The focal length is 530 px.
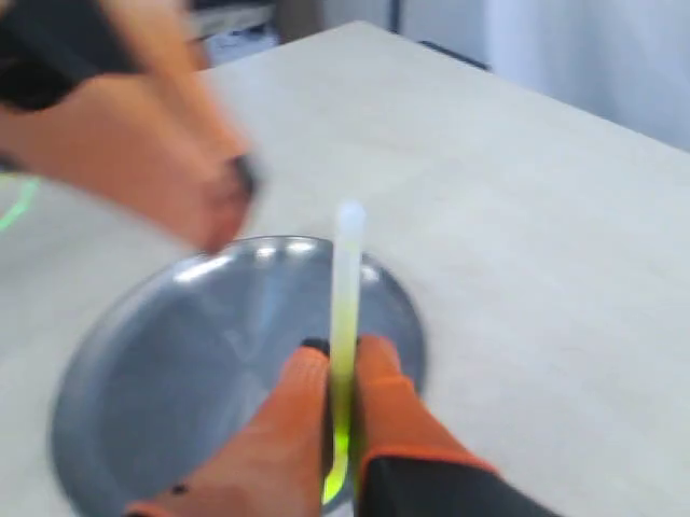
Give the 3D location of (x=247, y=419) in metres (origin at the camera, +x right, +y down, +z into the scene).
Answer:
(-0.065, 0.124, 0.359)

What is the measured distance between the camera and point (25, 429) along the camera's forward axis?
384 millimetres

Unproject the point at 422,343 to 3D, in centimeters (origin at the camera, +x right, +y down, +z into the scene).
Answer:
(5.6, 7.7, 38.2)

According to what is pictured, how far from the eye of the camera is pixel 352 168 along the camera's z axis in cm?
59.7

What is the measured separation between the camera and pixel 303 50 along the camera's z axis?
904 millimetres

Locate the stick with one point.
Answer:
[345, 282]

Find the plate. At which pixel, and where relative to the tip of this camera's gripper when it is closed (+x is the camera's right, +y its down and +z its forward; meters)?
(184, 357), offset (-0.120, 0.060, 0.285)

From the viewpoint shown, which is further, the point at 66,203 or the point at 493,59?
the point at 493,59

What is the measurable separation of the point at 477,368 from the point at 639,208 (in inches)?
9.61

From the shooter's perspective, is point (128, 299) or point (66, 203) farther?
point (66, 203)

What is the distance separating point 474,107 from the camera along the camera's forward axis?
0.68m

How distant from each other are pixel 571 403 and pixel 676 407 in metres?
0.06

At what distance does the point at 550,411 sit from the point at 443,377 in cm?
7.1

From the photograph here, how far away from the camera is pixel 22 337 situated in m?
0.45

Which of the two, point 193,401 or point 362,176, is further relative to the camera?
point 362,176

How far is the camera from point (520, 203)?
1.692ft

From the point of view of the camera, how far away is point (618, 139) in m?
0.59

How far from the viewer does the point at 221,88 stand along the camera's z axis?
0.81m

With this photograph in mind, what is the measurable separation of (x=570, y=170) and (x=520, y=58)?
15.86 inches
